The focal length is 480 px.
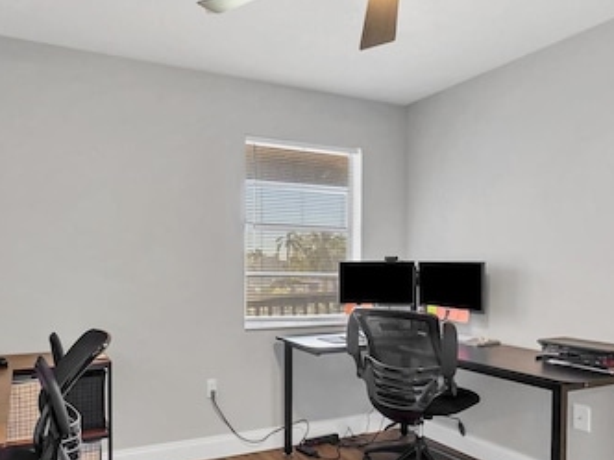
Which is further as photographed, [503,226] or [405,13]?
[503,226]

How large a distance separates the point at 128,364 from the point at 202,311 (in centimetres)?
59

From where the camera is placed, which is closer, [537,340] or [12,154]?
[12,154]

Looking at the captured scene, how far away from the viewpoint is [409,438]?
138 inches

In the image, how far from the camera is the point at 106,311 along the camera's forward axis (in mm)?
2781

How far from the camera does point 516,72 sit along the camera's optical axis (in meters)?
3.42

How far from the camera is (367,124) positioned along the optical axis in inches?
158

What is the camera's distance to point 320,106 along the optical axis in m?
3.80

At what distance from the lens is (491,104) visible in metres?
3.57

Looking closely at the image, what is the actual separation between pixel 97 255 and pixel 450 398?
2241 mm

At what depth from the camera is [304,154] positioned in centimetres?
376

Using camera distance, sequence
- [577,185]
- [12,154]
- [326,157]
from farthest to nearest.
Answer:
1. [326,157]
2. [577,185]
3. [12,154]

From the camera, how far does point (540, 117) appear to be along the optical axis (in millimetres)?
3279

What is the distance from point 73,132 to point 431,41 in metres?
2.17

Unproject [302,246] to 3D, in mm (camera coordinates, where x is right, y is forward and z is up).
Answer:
(-71, 3700, -140)

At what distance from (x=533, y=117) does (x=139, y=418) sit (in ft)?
10.1

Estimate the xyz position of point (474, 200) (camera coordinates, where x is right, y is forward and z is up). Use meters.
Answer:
(1.11, 3.63, 0.18)

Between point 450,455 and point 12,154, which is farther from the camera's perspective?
point 450,455

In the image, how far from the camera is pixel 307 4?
8.36 ft

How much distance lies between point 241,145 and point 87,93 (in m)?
1.05

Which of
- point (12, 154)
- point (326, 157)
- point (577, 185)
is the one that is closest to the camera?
point (12, 154)

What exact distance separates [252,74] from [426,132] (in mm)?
1473

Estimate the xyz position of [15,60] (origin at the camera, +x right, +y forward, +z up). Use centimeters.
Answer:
(-169, 263, 98)
